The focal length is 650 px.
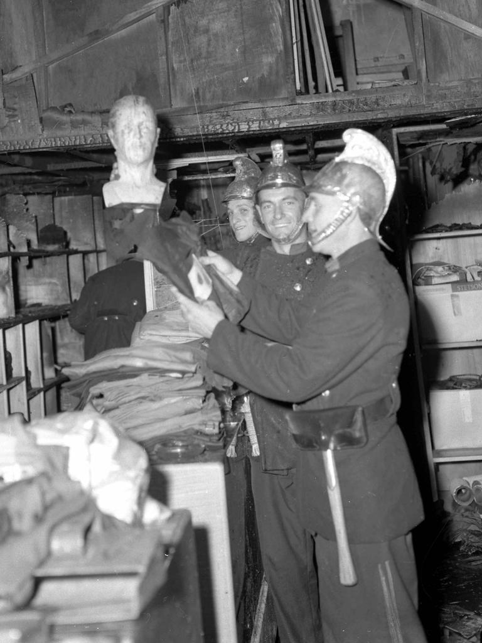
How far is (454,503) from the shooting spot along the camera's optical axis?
483cm

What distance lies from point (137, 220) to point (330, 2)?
4698 millimetres

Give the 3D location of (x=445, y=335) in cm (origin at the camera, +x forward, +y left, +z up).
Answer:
(458, -144, -10)

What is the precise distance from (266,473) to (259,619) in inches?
23.1

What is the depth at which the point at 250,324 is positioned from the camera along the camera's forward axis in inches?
91.4

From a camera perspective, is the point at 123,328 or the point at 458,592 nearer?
the point at 458,592

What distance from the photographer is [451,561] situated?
430 centimetres

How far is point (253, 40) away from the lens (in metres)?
3.67

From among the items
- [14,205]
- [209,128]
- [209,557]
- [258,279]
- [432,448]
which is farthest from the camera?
[14,205]

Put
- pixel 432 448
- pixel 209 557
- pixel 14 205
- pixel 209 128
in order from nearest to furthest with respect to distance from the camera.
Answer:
pixel 209 557
pixel 209 128
pixel 432 448
pixel 14 205

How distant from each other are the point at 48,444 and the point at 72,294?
6090 millimetres

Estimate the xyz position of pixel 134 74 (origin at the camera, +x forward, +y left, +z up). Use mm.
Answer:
(3748, 612, 1420)

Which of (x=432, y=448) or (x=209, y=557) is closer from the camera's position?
(x=209, y=557)

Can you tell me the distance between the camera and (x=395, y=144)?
13.4 ft

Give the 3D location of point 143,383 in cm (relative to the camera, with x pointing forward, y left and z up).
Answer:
(230, 35, -22)

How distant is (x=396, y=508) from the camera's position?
2043mm

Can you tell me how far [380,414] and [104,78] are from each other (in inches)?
108

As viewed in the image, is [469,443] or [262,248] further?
[469,443]

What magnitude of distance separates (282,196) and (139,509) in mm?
2015

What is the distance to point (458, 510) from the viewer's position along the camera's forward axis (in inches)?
186

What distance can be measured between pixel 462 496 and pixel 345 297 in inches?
134

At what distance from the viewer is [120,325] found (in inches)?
188

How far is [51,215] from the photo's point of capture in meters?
7.16
